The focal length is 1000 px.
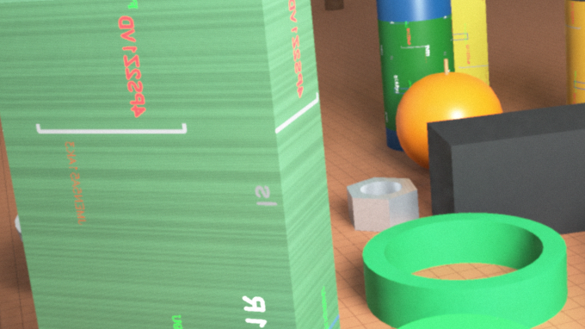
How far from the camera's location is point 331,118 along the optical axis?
84.6cm

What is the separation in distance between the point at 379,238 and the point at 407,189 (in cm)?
8.7

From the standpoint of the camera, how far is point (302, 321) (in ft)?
0.959

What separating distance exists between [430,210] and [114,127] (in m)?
0.347

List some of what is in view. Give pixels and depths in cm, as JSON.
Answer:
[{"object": "nut", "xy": [382, 203], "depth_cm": 57.2}, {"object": "bottle", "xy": [411, 21], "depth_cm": 69.8}, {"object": "block", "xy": [544, 164], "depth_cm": 53.5}]

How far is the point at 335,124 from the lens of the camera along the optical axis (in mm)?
826

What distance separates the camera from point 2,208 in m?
0.693

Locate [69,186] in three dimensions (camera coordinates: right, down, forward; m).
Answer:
(-0.067, 0.007, 0.300)

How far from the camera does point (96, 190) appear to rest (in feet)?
0.975

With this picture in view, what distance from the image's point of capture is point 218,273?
291 mm

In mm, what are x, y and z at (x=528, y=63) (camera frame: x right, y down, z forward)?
(233, -100, 981)

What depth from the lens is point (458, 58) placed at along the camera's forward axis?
0.813 metres

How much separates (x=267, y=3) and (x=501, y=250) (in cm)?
28.7

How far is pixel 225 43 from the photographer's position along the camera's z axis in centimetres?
26.8

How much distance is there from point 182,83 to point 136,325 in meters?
0.080
